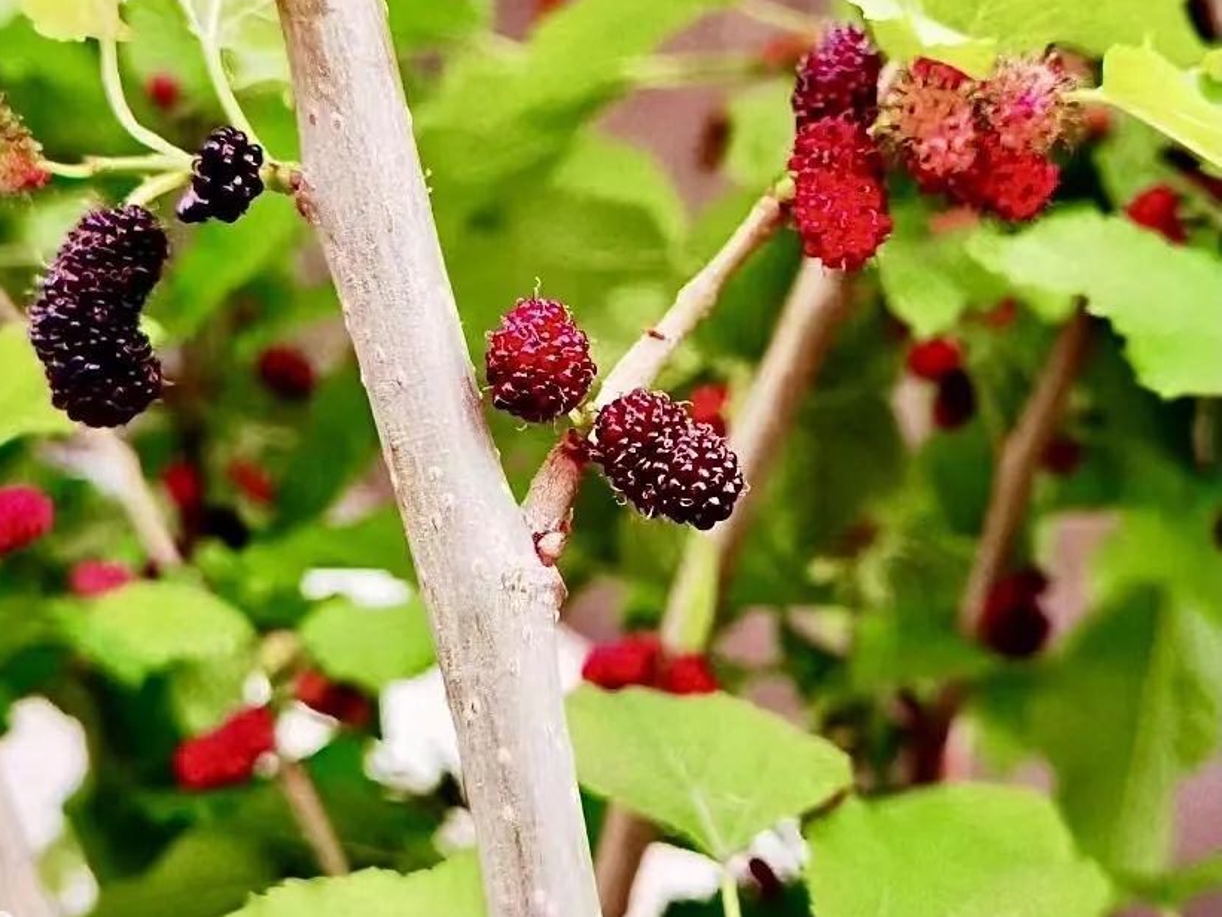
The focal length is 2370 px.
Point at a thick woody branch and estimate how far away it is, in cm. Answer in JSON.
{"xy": [441, 465], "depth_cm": 25.2}
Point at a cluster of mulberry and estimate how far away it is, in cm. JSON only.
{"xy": [100, 317], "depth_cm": 26.4}
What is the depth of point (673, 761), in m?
0.347
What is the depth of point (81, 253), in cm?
26.5
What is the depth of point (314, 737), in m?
0.444
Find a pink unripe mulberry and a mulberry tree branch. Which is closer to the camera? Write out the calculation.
Pink unripe mulberry: pixel (838, 194), depth ≈ 28.2 cm
Mulberry tree branch: pixel (715, 547), depth ≈ 41.6 cm
Depths: 28.2 < 41.6
Closer: pink unripe mulberry
